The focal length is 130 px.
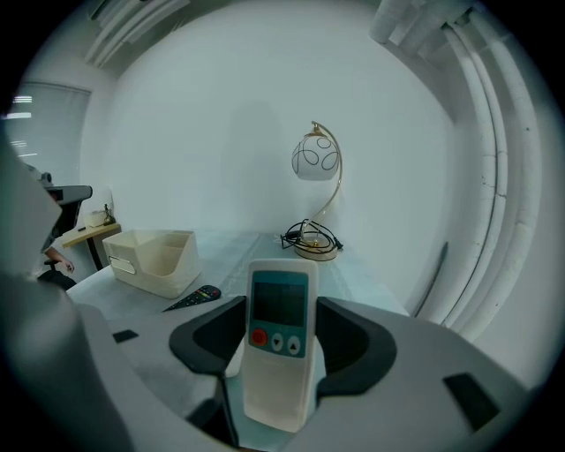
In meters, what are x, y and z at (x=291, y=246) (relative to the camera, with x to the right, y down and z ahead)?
(0.035, 0.061, 0.478)

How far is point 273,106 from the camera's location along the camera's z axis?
0.460 meters

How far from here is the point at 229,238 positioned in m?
0.533

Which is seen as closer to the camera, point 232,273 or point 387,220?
point 232,273

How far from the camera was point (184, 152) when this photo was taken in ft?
1.832

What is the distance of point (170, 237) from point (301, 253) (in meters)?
0.357

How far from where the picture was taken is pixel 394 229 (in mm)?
535

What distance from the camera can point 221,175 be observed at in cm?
57.6

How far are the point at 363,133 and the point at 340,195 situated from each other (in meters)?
0.295

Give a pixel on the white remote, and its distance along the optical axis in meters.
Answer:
(278, 341), 0.091 meters

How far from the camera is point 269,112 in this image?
47.1cm

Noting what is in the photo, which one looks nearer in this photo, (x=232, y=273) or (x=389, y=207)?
(x=232, y=273)

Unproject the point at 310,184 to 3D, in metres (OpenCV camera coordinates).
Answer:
(0.121, -0.192, 0.545)

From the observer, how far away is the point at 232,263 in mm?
352

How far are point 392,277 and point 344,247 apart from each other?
0.452m

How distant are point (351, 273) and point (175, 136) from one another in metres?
1.035

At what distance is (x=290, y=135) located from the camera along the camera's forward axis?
494 millimetres

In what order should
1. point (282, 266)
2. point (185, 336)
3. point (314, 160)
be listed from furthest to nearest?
point (314, 160), point (282, 266), point (185, 336)
